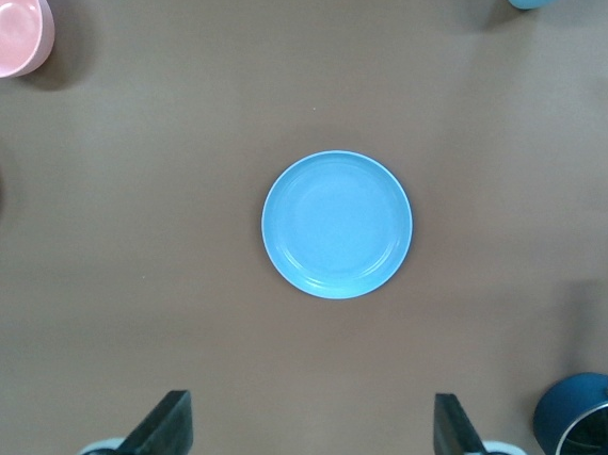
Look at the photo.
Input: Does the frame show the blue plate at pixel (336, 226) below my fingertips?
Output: No.
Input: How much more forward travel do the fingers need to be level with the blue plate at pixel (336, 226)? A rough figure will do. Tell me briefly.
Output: I'd say 41 cm.
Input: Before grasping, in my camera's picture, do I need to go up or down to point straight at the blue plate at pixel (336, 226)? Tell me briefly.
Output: The answer is up.
